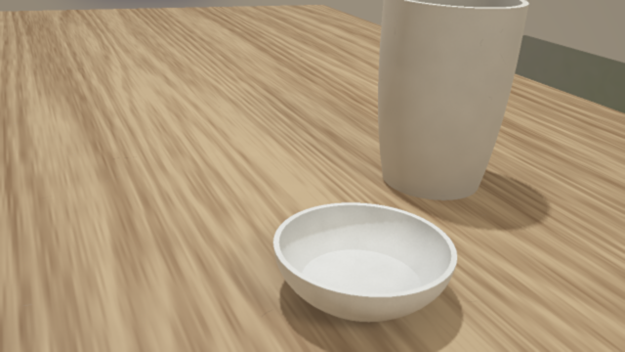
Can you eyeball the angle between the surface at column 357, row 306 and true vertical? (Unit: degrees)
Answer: 16°
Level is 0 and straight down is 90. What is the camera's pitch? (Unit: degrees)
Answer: 24°
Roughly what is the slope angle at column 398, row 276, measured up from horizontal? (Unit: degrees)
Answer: 0°
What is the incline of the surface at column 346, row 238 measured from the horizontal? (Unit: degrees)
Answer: 49°
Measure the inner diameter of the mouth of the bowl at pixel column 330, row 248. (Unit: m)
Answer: 0.085 metres
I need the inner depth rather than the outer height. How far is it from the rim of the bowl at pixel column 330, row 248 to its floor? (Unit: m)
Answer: 0.022 metres
